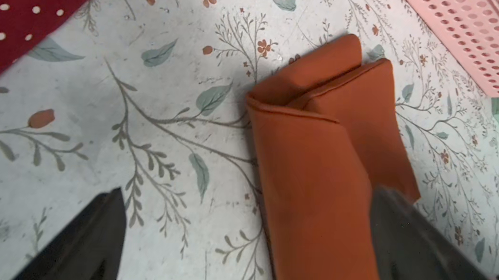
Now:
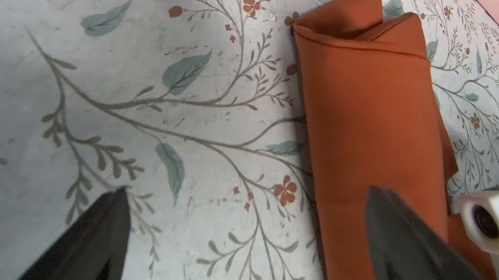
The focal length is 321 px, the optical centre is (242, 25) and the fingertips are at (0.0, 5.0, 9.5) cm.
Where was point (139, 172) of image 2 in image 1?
[177, 174]
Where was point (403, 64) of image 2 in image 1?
[375, 103]
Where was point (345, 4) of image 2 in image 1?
[337, 50]
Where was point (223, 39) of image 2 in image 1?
[241, 74]
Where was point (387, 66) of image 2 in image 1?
[362, 104]
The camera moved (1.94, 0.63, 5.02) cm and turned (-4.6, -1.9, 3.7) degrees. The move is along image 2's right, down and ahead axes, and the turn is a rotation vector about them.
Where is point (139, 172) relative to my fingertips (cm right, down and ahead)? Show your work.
Match in image 1: (177, 174)
Lens distortion: small
Corrected for the turn = (177, 174) rotated by (4.6, 1.9, -3.7) degrees = (199, 146)
Shift in x = 199 - 139 = 60 px
Pixels from centre = 199 - 242 = -43 px
Depth = (focal length * move right - pixels from centre * move ahead) / shift = (321 * 1.94 - (-43) * 5.02) / 60 = (622.74 - (-215.86)) / 60 = 838.6 / 60 = 14.0 cm
Right of the camera ~ -4.5 cm
Down from the camera ~ 6.0 cm
From the fingertips = (right, down, depth) - fingertips = (-4.5, 6.0, 14.0) - (0.0, 5.0, 9.5) = (-4.5, 1.0, 4.5) cm
Between the fingers? no
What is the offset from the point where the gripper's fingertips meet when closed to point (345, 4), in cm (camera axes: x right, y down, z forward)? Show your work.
Match in image 1: (337, 50)
Lens distortion: small, but non-square pixels can throw off triangulation
Estimated depth ~ 22.8 cm
Right of the camera = (x - centre x) * depth / focal length = (345 - 242) * 22.8 / 321 = 7.3 cm
Down from the camera = (y - centre y) * depth / focal length = (4 - 25) * 22.8 / 321 = -1.5 cm
From the fingertips = (right, down, depth) - fingertips = (7.3, -1.5, 22.8) - (0.0, 5.0, 9.5) = (7.3, -6.5, 13.3) cm
Between the fingers? no
